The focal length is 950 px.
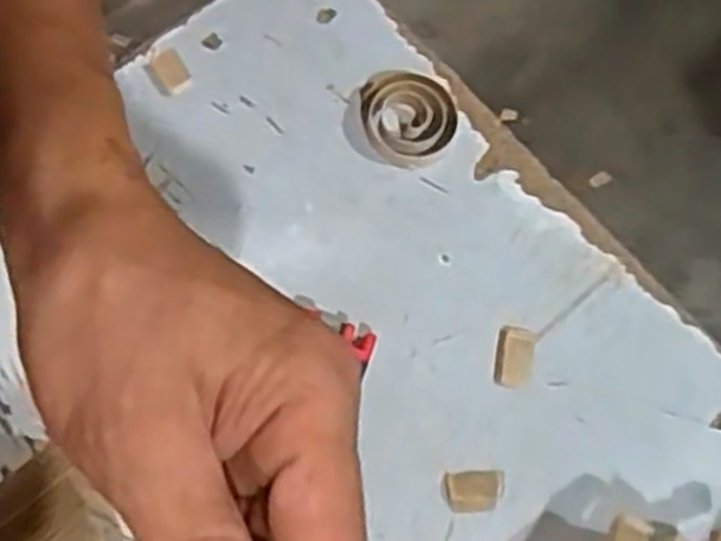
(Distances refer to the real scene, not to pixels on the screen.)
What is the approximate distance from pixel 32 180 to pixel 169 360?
65mm

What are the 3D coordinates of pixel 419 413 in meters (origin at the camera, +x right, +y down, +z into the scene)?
(0.028, 0.066, 0.460)

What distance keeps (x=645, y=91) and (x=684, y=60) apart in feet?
0.291

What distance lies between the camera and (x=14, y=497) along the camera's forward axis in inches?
15.79

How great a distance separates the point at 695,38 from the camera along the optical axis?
157.2 centimetres

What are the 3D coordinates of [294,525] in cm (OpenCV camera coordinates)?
(-1.5, 5.7, 22.3)

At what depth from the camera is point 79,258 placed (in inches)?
8.99

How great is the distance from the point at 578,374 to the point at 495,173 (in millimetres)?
113

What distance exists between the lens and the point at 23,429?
454mm

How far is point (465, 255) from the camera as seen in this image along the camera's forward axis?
1.608ft

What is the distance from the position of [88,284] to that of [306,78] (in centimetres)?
31.8

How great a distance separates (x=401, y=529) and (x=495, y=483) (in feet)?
0.158

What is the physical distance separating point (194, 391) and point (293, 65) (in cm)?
33.7

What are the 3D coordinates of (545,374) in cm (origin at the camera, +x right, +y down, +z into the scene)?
(8.9, 4.9, 46.8)

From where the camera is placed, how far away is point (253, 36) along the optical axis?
534 mm

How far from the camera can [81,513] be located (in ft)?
1.303

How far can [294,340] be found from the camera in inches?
9.13

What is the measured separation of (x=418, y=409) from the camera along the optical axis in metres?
0.461

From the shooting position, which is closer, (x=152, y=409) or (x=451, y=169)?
(x=152, y=409)
